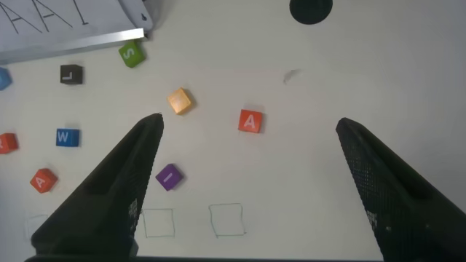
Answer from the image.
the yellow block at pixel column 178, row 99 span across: 2.7 cm.
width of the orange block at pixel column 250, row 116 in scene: 3.1 cm.
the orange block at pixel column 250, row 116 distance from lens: 33.5 cm.
